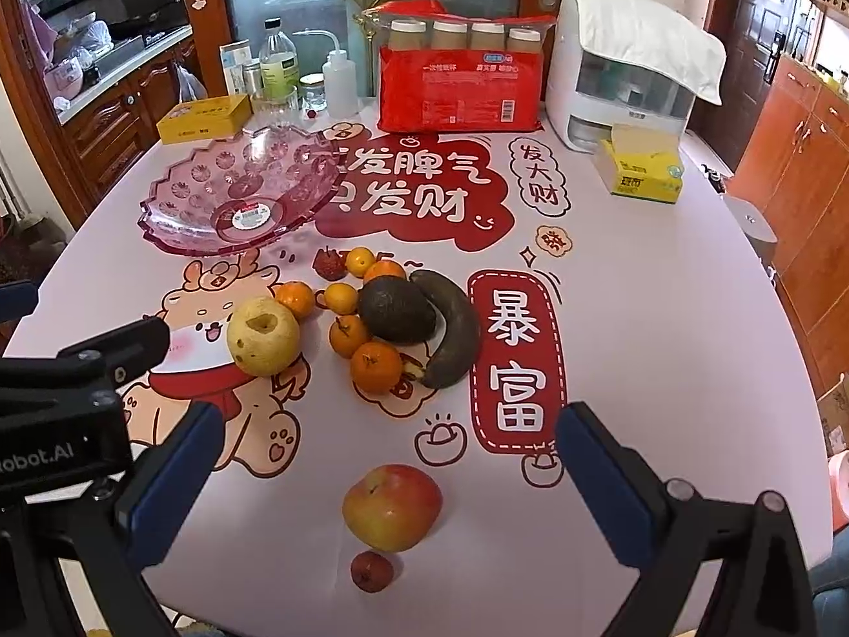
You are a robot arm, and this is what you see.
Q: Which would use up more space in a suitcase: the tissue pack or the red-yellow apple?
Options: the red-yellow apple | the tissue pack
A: the tissue pack
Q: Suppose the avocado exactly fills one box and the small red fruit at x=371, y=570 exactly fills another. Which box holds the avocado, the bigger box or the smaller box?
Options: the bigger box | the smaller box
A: the bigger box
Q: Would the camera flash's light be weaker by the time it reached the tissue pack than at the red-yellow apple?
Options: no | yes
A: yes
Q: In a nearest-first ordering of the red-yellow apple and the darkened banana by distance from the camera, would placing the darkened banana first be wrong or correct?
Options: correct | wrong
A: wrong
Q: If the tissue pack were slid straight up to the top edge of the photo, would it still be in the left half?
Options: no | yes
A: no
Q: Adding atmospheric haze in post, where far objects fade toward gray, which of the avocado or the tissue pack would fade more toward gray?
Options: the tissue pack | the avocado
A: the tissue pack
